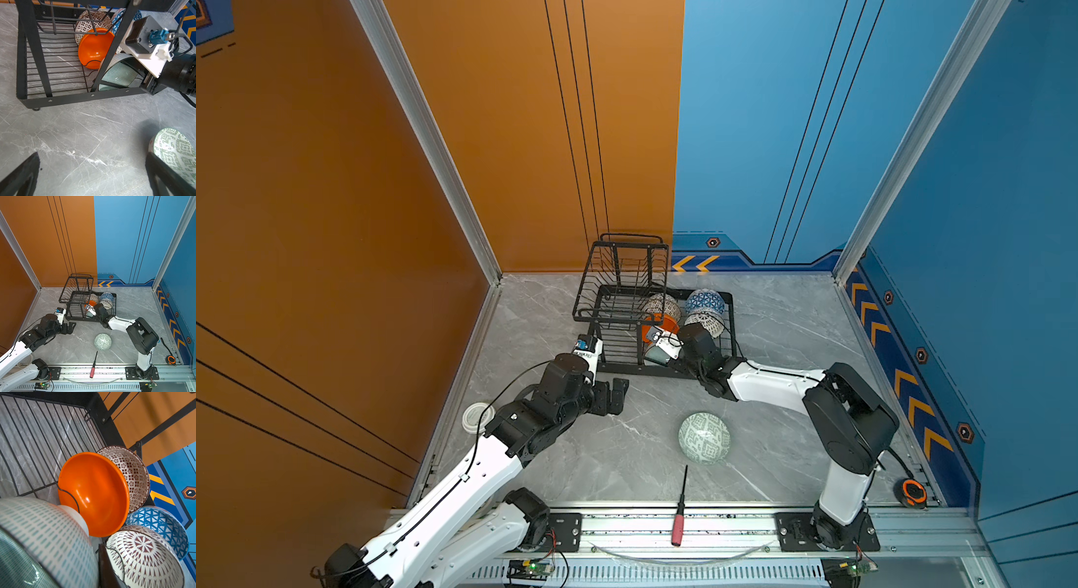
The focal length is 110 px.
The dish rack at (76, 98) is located 186 mm from the end effector's fingertips.
